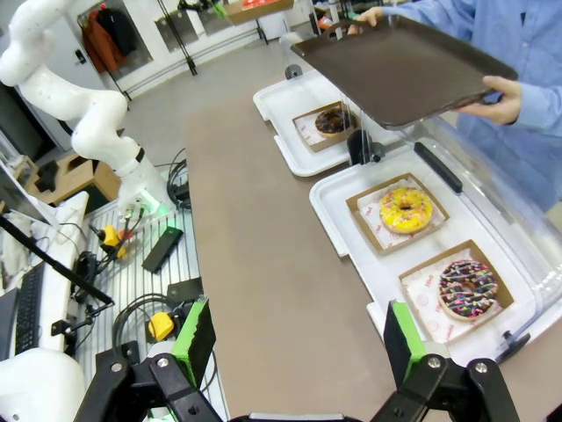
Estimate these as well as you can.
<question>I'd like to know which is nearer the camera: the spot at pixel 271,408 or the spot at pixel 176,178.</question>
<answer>the spot at pixel 271,408</answer>
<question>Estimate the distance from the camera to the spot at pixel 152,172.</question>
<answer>954 millimetres</answer>
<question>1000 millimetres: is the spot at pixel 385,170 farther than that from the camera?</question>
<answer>no</answer>
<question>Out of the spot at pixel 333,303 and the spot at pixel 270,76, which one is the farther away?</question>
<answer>the spot at pixel 270,76</answer>
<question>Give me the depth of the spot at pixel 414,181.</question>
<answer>560 millimetres</answer>
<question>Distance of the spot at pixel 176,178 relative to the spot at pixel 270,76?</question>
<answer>2293 millimetres</answer>
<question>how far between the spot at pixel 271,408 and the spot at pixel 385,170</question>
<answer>482 millimetres</answer>
